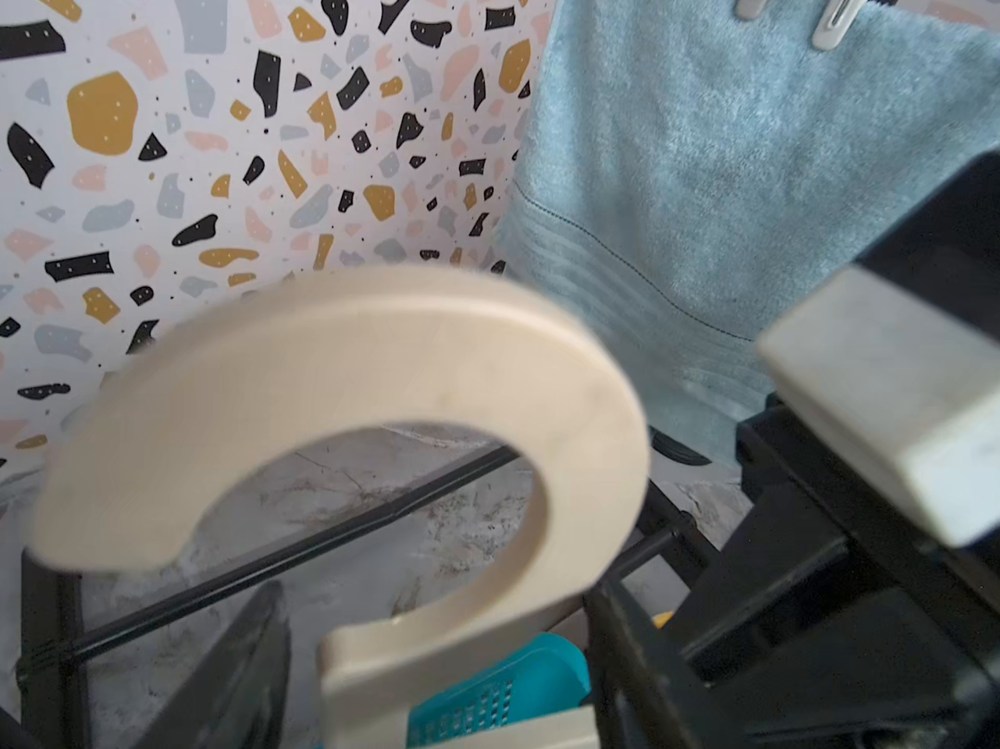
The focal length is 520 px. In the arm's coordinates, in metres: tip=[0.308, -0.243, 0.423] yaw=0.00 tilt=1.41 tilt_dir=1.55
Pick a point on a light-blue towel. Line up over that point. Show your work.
Light-blue towel: at (723, 155)
Spot straight below the gripper: (432, 622)
Error right in the image ≈ 0.181 m
Error up in the image ≈ 0.268 m
Image right, in the arm's axes = (cos(yaw), sin(yaw)) = (cos(0.00), sin(0.00)) = (1.000, 0.000)
Image up, in the arm's axes = (-sin(yaw), cos(yaw)) = (0.000, 1.000)
Move = error right × image right + error up × image up = 0.181 × (1.000, 0.000) + 0.268 × (0.000, 1.000) = (0.181, 0.268) m
Target = tip + move = (0.308, -0.243) + (0.181, 0.268) = (0.489, 0.025) m
Distance to move = √(0.181² + 0.268²) = 0.323 m
Already lined up (within 0.02 m)? 0.323 ≥ 0.02, so no
